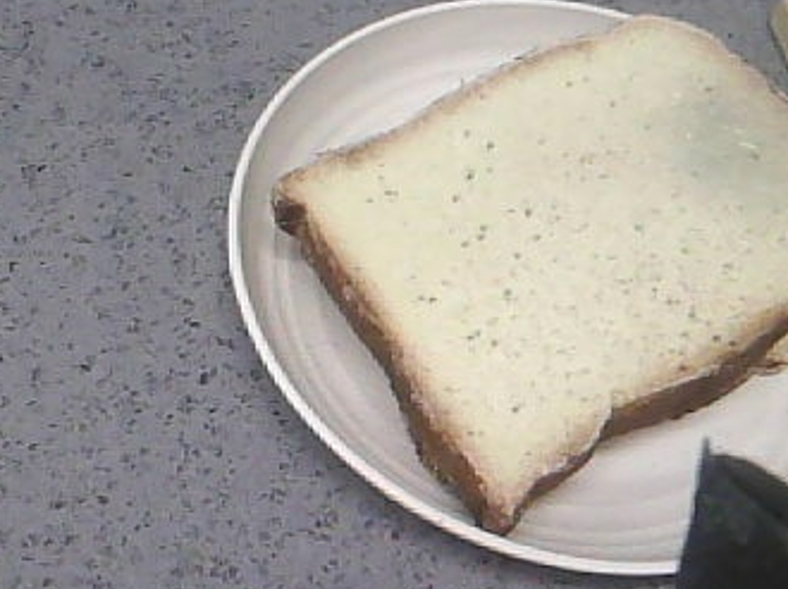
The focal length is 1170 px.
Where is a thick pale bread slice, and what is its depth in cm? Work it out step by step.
Position in the image: (569, 256)
Edge pixels: (485, 76), (690, 409)
Span in the image = √((690 − 485)² + (409 − 76)²) = 391 px
Physical span ≈ 10.9 cm
Depth = focal length × physical span ÷ span in the image = 1170 × 10.9 ÷ 391 = 32.6 cm
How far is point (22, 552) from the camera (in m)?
0.297
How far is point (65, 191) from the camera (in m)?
0.362
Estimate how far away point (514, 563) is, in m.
0.310
